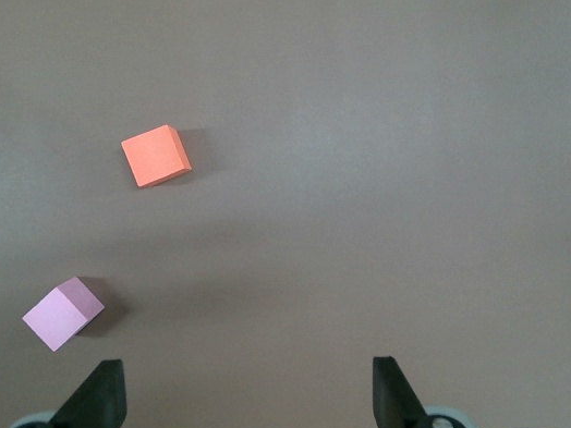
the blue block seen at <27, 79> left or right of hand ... Not in this picture
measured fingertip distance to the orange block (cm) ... 40.4
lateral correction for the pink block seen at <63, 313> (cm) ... 25.3 left
